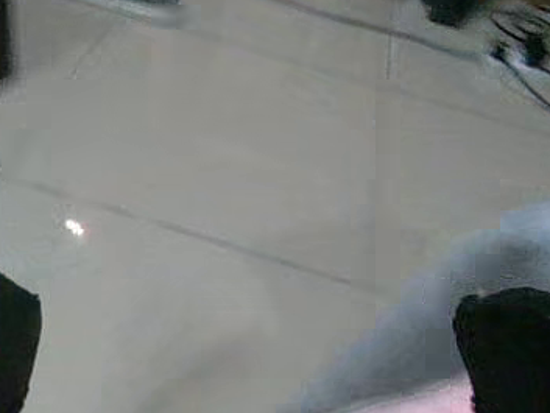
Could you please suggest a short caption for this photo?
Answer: Gripper view over a pale floor
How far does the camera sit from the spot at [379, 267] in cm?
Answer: 92.7 cm.
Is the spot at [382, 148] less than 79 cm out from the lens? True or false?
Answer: False.
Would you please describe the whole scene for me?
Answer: The view looks down on a pale, greyish surface crossed by thin dark lines, like a tiled floor. Dark gripper fingers show at the left and right edges, and a soft-looking grey-blue and pink shape fills the lower right. Dark cables and other dark items are partly visible in the upper right corner.
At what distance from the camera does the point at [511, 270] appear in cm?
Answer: 43.2 cm.
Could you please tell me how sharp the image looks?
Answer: Blurry and low in detail
